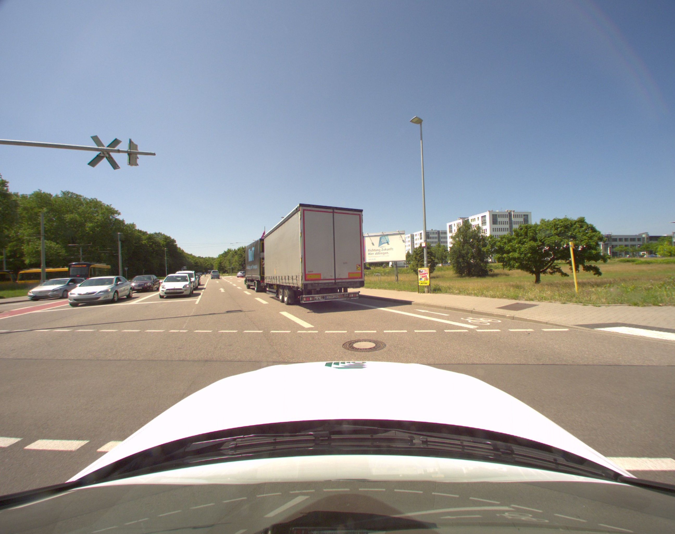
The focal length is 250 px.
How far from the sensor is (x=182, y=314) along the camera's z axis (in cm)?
930

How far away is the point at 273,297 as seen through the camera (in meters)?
14.6

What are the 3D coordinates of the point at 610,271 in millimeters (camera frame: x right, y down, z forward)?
(58949, 1201, 55504)

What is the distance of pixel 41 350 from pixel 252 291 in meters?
15.2

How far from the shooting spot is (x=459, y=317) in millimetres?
7230

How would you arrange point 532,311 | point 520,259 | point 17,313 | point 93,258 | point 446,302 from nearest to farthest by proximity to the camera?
point 532,311
point 446,302
point 17,313
point 520,259
point 93,258

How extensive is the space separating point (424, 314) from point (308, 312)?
3.92 m

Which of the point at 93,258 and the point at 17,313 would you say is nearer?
the point at 17,313

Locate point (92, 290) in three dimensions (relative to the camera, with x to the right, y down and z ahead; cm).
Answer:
(-1287, 127, 1302)

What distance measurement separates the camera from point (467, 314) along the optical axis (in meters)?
7.71

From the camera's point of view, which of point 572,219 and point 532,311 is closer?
point 532,311

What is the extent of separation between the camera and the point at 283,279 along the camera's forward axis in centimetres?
1096

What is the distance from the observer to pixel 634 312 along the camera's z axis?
6.28m

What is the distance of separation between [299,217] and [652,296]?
1087 cm

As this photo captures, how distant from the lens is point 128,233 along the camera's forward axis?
73.0 metres

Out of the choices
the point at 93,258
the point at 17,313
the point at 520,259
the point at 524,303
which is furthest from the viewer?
the point at 93,258

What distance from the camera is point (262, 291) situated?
731 inches

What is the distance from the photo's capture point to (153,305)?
1251cm

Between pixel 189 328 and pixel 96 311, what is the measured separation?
7435mm

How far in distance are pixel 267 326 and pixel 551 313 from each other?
7695 millimetres

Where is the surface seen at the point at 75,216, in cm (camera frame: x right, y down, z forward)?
(-6454, -1162, 6099)

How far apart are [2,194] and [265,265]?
4632 cm
